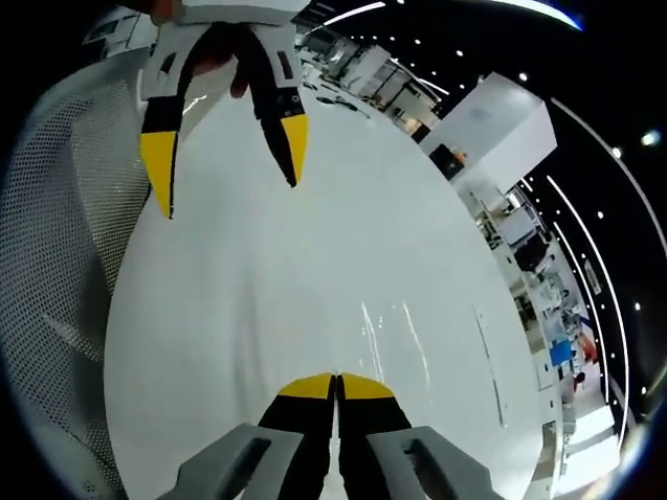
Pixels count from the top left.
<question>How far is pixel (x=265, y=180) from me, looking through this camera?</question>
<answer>It's 0.27 m away.</answer>
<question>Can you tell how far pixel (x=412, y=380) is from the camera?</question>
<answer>The camera is 0.21 m from pixel (x=412, y=380).</answer>
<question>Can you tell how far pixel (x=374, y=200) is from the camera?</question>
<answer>About 0.41 m.</answer>
